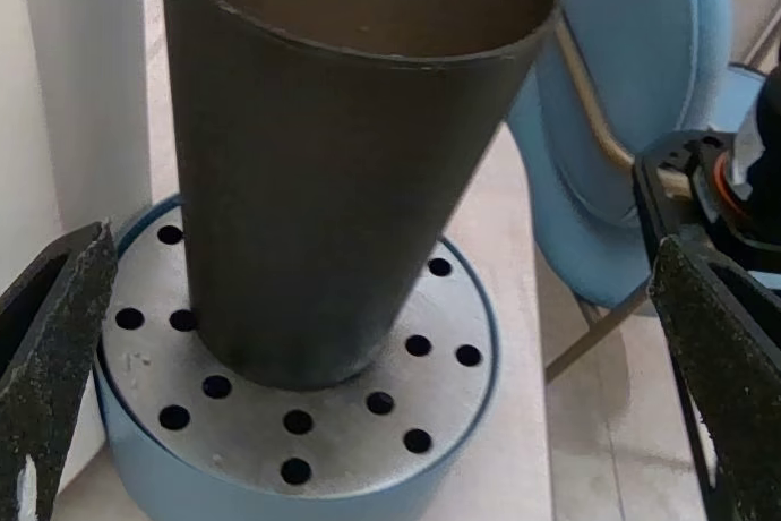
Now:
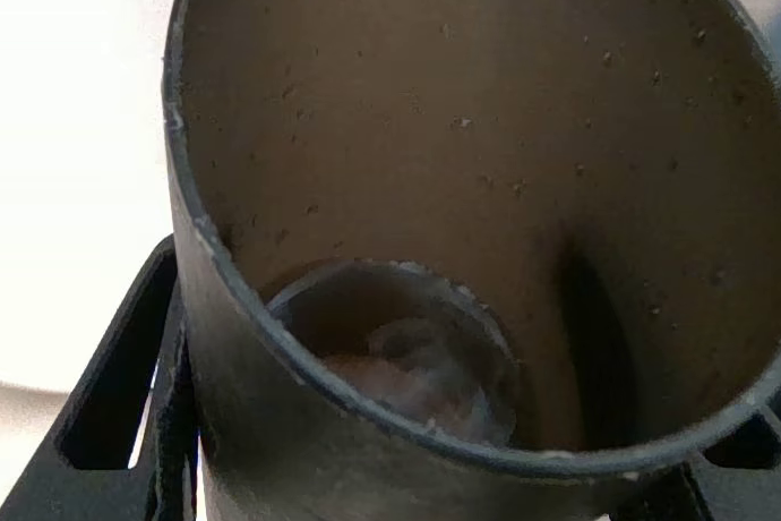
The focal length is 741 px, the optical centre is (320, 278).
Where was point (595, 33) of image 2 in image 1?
moved
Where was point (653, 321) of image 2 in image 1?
on the gripper
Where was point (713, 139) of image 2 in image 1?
on the gripper
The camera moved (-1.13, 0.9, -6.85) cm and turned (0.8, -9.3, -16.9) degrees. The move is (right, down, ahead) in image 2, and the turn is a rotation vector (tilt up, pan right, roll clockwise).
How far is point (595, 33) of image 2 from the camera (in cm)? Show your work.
In image 1: it moved, so can't triangulate
Estimated depth ≈ 8.5 cm
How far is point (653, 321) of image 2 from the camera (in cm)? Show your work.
In image 1: it moves with the camera, so can't triangulate
Estimated depth ≈ 8.5 cm
